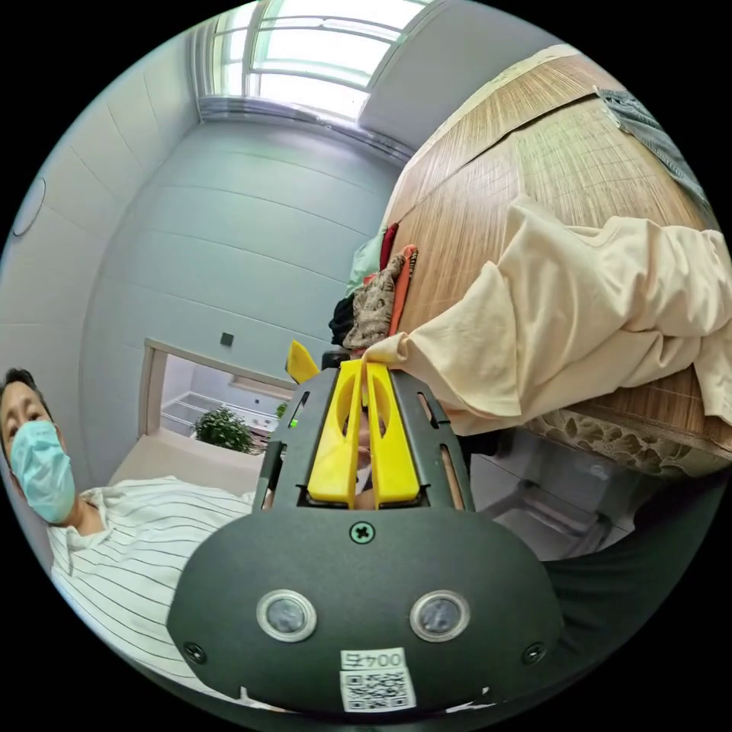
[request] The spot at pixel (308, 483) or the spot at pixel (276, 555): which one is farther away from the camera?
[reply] the spot at pixel (308, 483)
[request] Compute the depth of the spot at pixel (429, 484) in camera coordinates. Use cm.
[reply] 6.0cm
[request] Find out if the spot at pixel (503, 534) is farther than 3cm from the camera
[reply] yes
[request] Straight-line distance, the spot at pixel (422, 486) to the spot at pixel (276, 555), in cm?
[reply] 4.6cm
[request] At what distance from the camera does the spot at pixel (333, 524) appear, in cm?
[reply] 4.6cm
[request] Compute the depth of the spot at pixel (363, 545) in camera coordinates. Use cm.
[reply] 4.2cm
